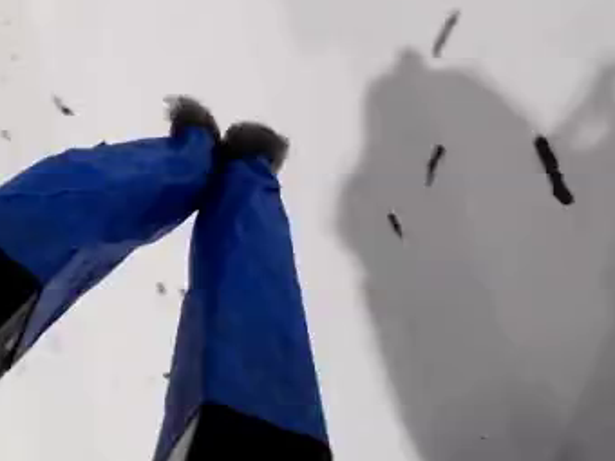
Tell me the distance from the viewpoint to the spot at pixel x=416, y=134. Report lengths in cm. I'd say 17.6 centimetres.
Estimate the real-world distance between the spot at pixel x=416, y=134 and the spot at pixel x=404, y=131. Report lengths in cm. Estimated: 0.3 centimetres.
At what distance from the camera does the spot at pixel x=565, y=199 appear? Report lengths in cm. 16.2 centimetres.
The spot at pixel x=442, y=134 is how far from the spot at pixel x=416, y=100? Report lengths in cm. It's about 0.8 centimetres.
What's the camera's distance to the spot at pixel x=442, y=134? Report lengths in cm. Roughly 17.3 centimetres.
